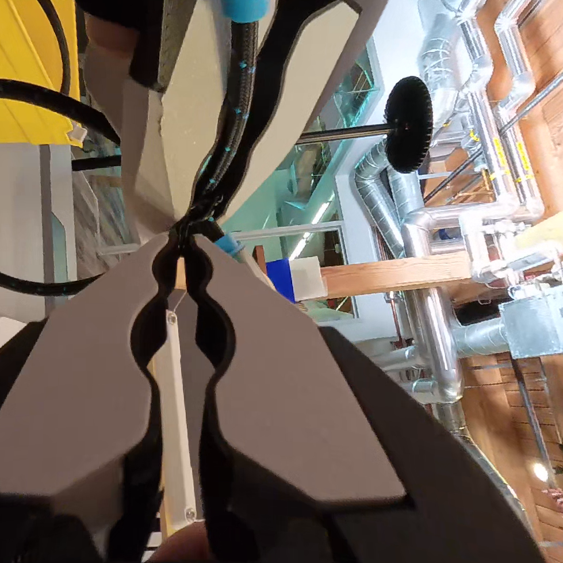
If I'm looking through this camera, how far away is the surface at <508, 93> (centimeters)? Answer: 336.2
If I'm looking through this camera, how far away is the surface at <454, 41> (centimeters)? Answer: 351.3
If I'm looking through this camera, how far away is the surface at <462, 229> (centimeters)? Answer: 310.7
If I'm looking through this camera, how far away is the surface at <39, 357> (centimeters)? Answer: 7.8
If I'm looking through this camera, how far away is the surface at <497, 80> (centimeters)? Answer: 376.2
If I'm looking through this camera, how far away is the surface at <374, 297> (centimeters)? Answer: 460.3
